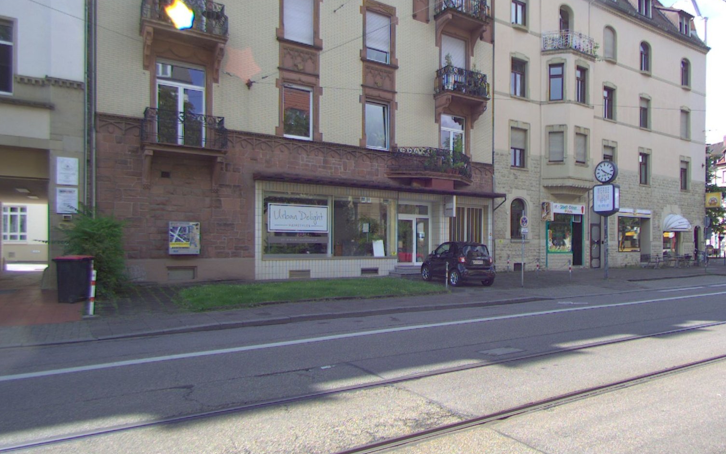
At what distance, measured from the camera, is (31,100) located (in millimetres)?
14197

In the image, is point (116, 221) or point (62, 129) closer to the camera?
point (116, 221)

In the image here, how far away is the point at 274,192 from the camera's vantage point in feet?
60.6

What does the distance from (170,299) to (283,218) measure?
6581mm

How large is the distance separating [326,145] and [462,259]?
22.4 ft

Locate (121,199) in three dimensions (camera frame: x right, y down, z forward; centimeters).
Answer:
(-742, -79, 1546)

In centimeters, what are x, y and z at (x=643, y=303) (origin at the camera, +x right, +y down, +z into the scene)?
(722, 188, 1160)

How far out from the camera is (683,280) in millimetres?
20241

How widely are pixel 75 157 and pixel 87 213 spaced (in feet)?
6.57

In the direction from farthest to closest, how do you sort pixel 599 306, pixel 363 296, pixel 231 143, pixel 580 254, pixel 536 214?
pixel 580 254 > pixel 536 214 > pixel 231 143 > pixel 363 296 > pixel 599 306

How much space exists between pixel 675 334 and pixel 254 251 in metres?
13.4

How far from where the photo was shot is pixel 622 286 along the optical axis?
17.3 metres

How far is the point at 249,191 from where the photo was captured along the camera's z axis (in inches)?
683

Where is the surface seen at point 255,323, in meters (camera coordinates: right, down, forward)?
(-2.08, 1.83, 9.55)

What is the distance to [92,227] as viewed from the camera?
12.7 m

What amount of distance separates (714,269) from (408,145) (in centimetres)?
1942

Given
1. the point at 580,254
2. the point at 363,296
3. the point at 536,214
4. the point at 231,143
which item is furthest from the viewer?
the point at 580,254

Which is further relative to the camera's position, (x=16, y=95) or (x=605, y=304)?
(x=16, y=95)

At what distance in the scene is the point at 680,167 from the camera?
32.1m

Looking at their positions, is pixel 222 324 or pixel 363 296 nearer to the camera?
pixel 222 324

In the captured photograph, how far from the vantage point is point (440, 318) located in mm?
9476

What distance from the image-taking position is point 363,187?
1946cm

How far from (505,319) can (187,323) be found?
242 inches
